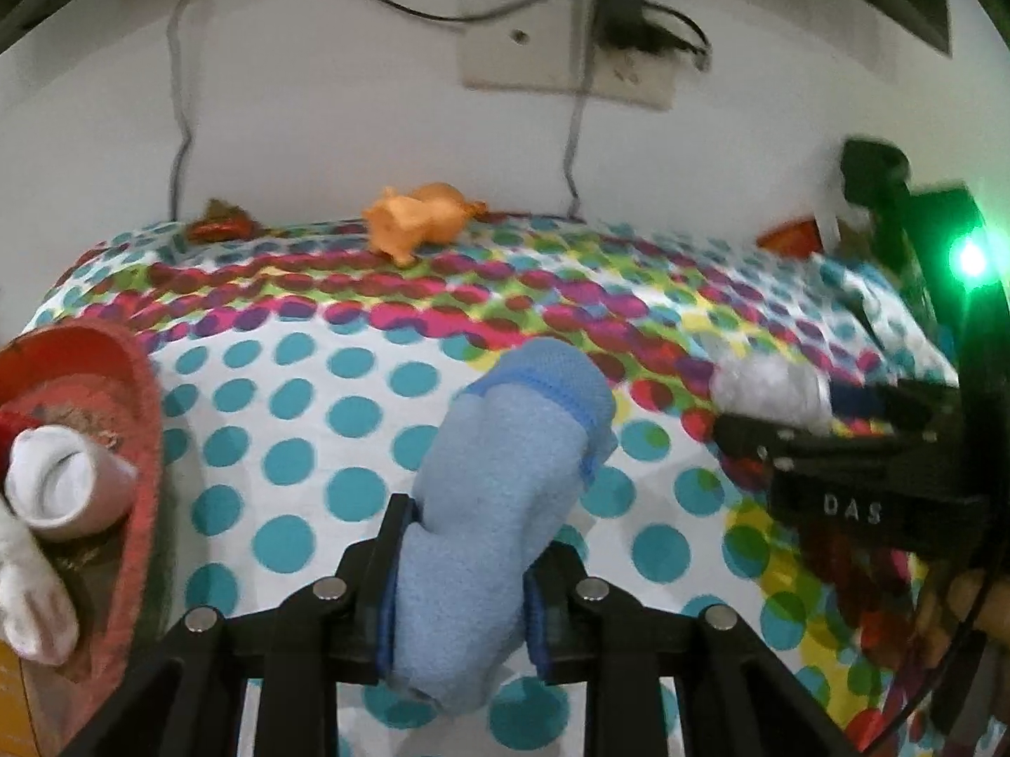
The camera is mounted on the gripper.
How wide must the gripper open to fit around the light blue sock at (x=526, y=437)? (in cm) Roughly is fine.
3
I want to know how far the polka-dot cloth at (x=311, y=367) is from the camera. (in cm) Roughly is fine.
21
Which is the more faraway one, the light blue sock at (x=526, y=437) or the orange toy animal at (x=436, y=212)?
orange toy animal
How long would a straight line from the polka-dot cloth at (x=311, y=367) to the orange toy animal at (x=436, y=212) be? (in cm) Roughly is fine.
14
